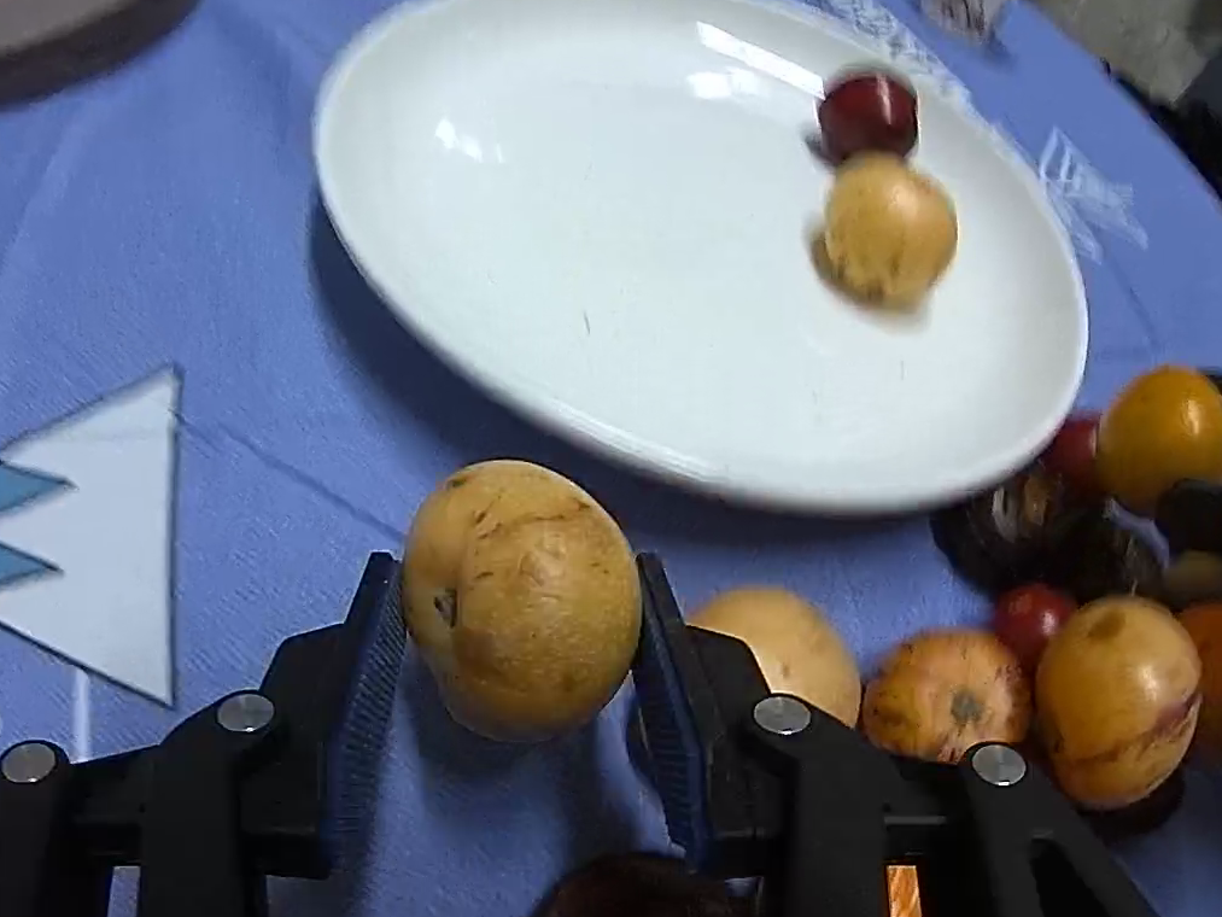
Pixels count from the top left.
### For the tan round fruit, is its width over 59 mm? (Y/N)
N

### Measure how far the tan round fruit at (522, 597) and the white plate at (573, 241) are from each other.
My estimate is 142 mm.

### Say the depth of the tan round fruit.
It's roughly 96 mm from the lens.

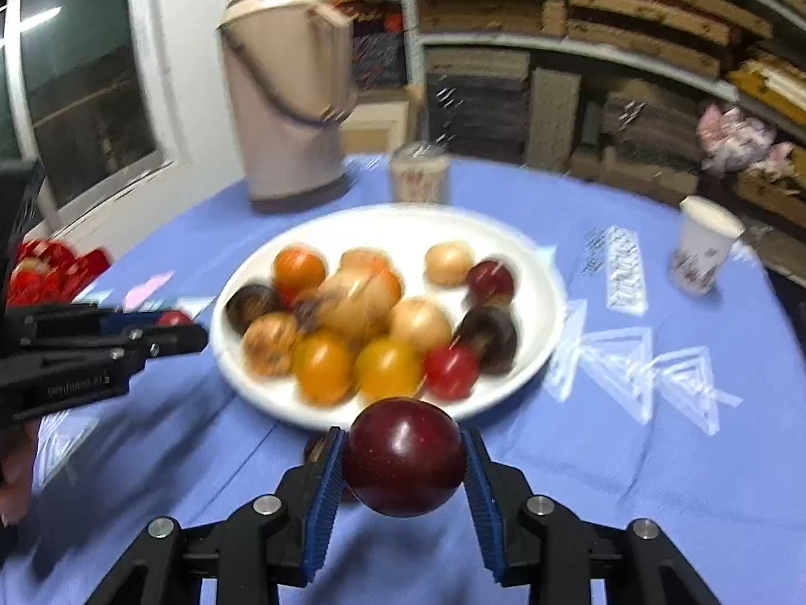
### For the dark red plum, is its width over 70 mm? (Y/N)
N

### Say the depth of the dark red plum.
It's roughly 98 mm from the lens.

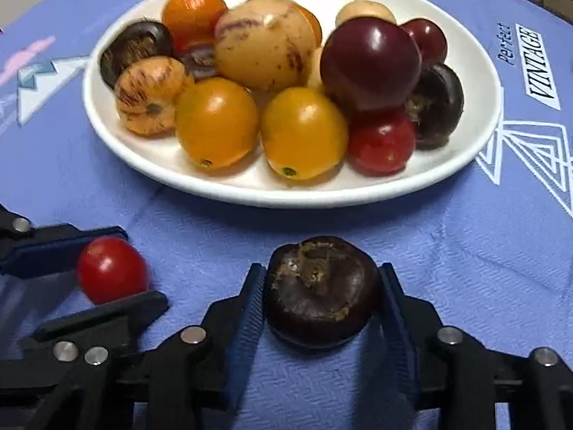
### For the dark brown wrinkled fruit, is its width over 80 mm? (Y/N)
N

### Say the depth of the dark brown wrinkled fruit.
It's roughly 105 mm from the lens.

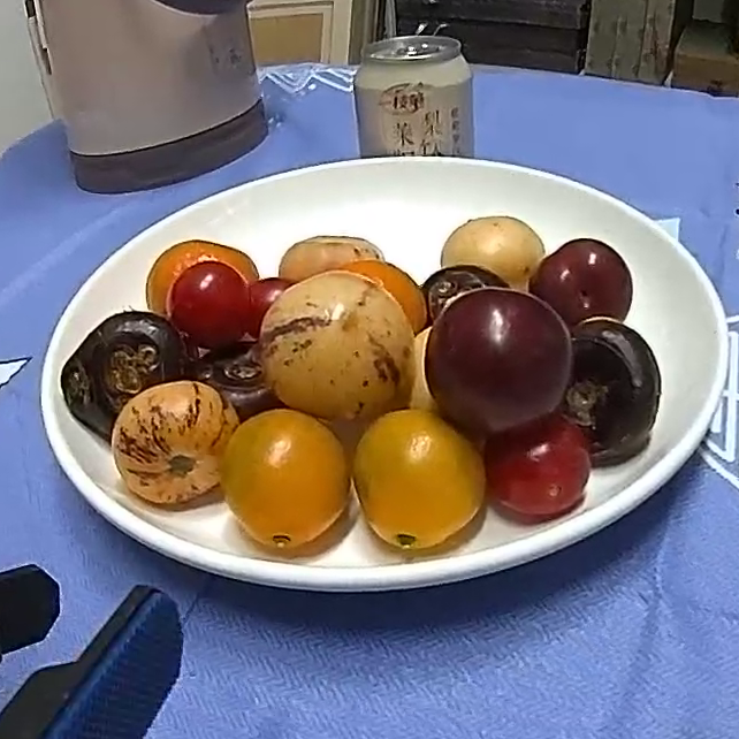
### For the fruit, is its width over 19 mm? (Y/N)
Y

### Say the depth of the plate.
It's roughly 235 mm from the lens.

